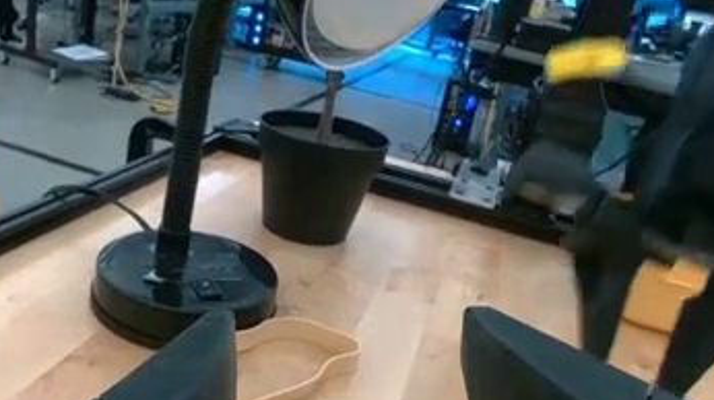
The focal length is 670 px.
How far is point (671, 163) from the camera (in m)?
0.330
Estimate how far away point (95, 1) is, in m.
4.515
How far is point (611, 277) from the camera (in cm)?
32.6
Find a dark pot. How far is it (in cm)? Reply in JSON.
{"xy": [316, 176], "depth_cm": 56.6}
